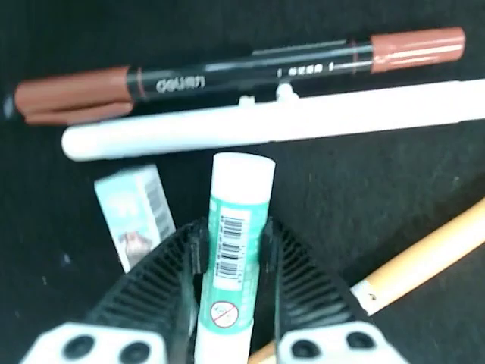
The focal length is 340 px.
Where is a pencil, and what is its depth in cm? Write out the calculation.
Location: (424, 258)
Edge pixels: (416, 243), (437, 274)
Size in pixels = √((437 - 416)² + (274 - 243)²) = 37 px
Actual size ≈ 1.3 cm
Distance from the camera = focal length · actual size / size in pixels = 340 · 1.3 / 37 = 11.9 cm
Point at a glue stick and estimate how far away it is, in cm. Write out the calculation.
Location: (236, 205)
Edge pixels: (209, 257), (258, 262)
Size in pixels = √((258 - 209)² + (262 - 257)²) = 49 px
Actual size ≈ 1.8 cm
Distance from the camera = focal length · actual size / size in pixels = 340 · 1.8 / 49 = 12.5 cm
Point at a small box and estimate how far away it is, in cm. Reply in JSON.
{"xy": [136, 208], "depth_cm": 12.6}
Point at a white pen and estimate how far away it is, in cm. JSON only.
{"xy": [287, 117], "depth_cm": 11.2}
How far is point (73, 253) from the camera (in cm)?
14.3
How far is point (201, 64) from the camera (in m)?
0.114
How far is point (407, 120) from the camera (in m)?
0.110
